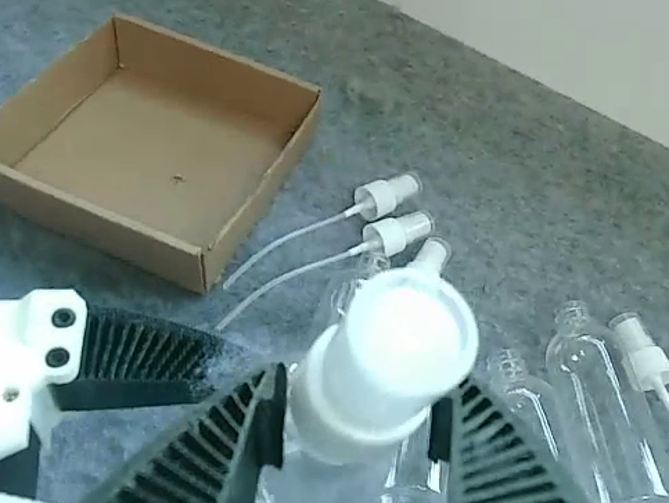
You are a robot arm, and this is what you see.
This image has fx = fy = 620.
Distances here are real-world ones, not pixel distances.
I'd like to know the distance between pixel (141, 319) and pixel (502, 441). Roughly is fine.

Around 10 cm, point to point.

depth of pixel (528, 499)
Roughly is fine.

About 9 cm.

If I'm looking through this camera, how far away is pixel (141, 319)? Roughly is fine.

17 cm.

